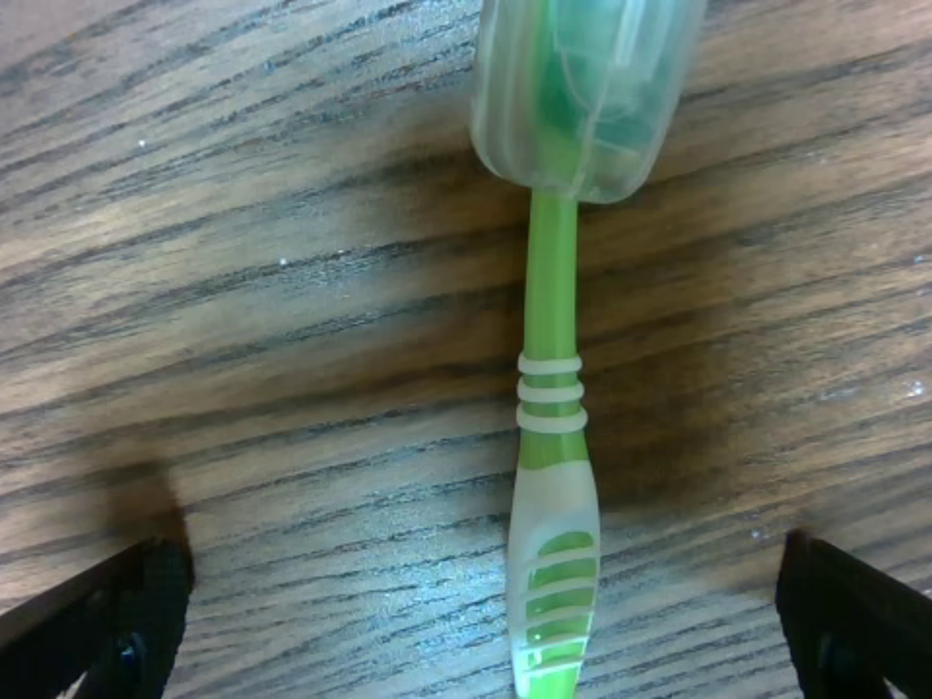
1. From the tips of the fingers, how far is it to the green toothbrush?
6.9 cm
